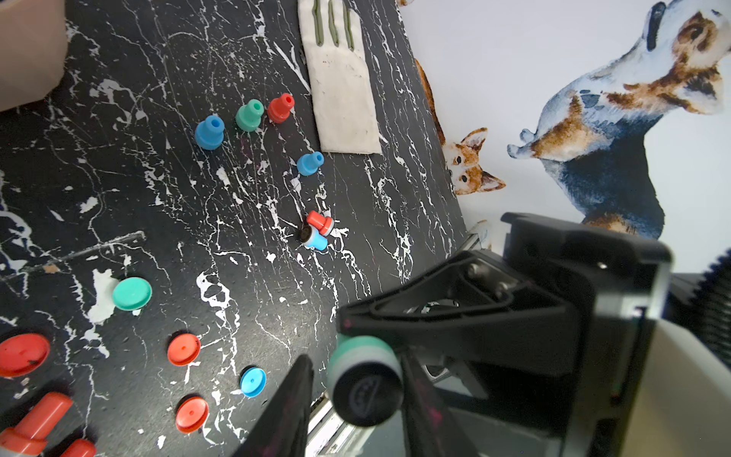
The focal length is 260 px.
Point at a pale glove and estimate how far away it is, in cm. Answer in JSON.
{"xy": [342, 90], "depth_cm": 41.3}
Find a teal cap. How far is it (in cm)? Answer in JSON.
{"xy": [132, 293], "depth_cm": 22.2}
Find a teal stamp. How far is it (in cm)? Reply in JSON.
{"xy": [364, 379], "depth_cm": 8.3}
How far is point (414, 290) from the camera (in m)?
0.120
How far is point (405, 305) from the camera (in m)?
0.118
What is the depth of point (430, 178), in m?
0.565
